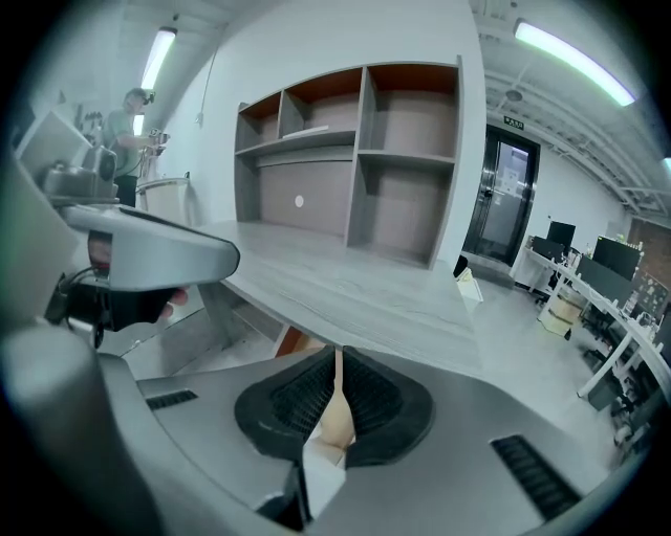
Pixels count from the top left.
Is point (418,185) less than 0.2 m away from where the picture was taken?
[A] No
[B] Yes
[A]
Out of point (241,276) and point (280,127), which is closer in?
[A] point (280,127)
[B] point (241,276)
[B]
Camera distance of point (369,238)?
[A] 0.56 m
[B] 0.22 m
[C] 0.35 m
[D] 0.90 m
[A]
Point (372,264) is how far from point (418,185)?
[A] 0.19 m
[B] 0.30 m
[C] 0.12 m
[B]
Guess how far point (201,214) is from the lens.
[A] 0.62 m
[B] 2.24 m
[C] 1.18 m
[C]
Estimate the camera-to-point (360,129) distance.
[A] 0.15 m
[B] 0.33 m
[B]
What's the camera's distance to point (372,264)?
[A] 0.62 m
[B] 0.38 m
[B]
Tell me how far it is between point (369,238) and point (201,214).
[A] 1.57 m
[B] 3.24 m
[A]
